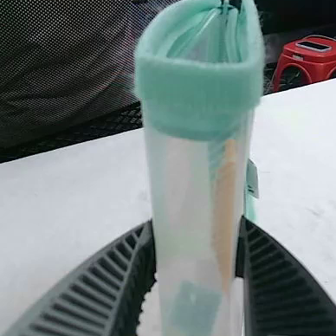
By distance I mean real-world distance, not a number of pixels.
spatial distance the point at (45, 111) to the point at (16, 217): 15.1 inches
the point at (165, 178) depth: 4.5 inches
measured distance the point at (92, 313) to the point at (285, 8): 112.1 inches
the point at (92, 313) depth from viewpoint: 3.8 inches
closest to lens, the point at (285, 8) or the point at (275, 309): The point at (275, 309)
